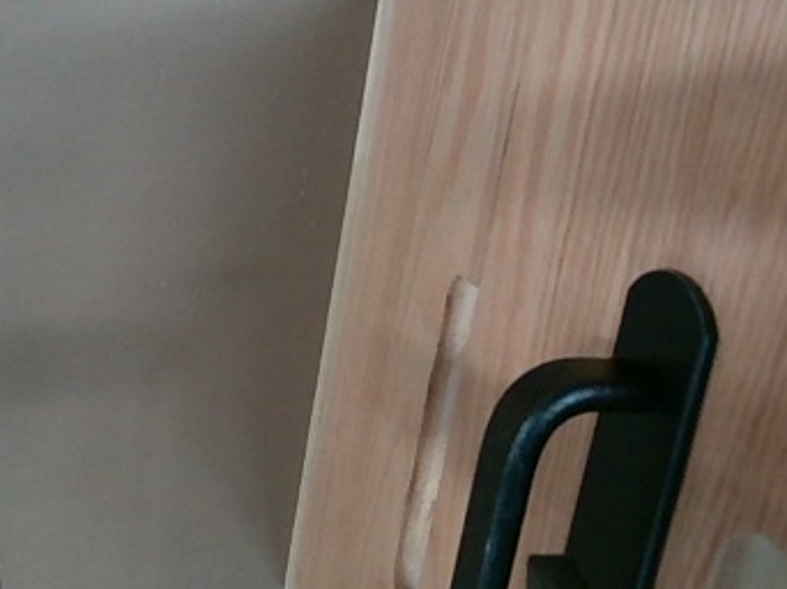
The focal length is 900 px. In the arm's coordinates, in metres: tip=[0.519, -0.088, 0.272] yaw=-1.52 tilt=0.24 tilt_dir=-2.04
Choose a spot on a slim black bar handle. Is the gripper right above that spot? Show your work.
Slim black bar handle: at (488, 518)
Spot straight below the gripper: (176, 202)
Error right in the image ≈ 0.052 m
Error up in the image ≈ -0.015 m
Image right, in the arm's axes = (cos(yaw), sin(yaw)) = (cos(-1.52), sin(-1.52)) = (0.051, -0.999)
Image up, in the arm's axes = (-sin(yaw), cos(yaw)) = (0.999, 0.051)
Move = error right × image right + error up × image up = 0.052 × (0.051, -0.999) + (-0.015) × (0.999, 0.051) = (-0.012, -0.053) m
New position = tip + move = (0.519, -0.088) + (-0.012, -0.053) = (0.507, -0.141) m
Distance to move = √((-0.012)² + (-0.053)²) = 0.054 m
Lined up (within 0.02 m)? 0.054 ≥ 0.02, so no
